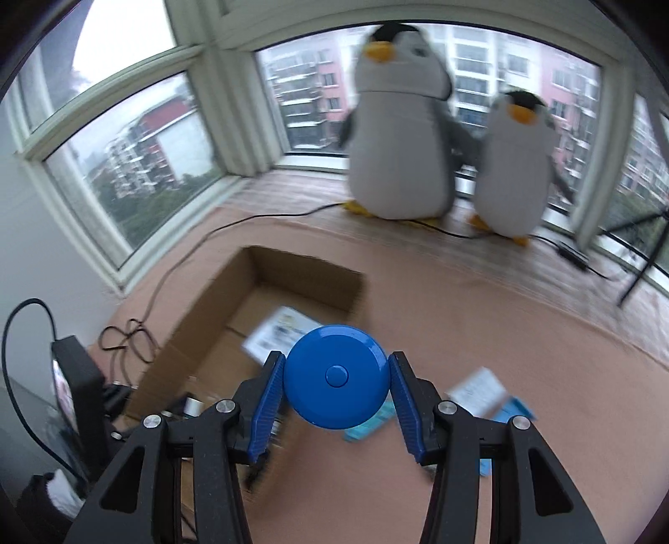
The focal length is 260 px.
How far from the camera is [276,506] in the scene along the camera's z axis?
0.17m

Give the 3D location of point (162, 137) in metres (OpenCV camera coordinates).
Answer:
(-0.373, -0.329, 0.391)

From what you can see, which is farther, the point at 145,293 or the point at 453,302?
the point at 145,293

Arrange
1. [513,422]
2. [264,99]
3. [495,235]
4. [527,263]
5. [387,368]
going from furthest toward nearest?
[264,99] > [495,235] > [527,263] > [387,368] > [513,422]

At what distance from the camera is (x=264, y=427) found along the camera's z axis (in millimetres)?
76

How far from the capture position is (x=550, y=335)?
22.2 centimetres

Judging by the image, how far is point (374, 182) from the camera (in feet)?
1.11

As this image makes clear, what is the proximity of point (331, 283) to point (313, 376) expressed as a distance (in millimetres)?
164

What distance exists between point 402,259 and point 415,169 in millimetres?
121

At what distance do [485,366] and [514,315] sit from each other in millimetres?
79

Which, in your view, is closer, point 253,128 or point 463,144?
point 463,144

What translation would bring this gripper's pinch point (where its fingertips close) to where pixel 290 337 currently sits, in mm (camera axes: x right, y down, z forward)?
(-44, 8, 113)

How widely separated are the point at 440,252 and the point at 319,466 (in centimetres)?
29.4

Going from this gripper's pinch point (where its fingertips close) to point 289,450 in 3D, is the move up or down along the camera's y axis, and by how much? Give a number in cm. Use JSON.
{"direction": "down", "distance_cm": 9.3}

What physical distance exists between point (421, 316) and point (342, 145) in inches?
11.02

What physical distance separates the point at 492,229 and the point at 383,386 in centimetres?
33.1

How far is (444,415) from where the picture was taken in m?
0.07

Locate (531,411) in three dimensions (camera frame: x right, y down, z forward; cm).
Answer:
(19.5, 12.0, 18.1)

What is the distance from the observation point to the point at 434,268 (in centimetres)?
31.1

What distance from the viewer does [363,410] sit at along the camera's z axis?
10.3cm

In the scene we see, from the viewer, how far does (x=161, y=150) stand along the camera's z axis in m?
0.40

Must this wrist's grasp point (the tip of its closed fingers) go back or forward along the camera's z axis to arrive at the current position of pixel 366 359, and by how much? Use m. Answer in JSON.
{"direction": "back", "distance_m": 0.019}

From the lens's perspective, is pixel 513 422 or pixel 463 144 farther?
pixel 463 144

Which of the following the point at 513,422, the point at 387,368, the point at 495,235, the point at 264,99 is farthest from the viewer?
the point at 264,99

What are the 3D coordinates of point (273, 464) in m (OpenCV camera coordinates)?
(-0.046, 0.129, 0.156)

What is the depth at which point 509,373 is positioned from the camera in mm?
212

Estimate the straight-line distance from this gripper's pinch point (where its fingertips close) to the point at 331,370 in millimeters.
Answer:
19
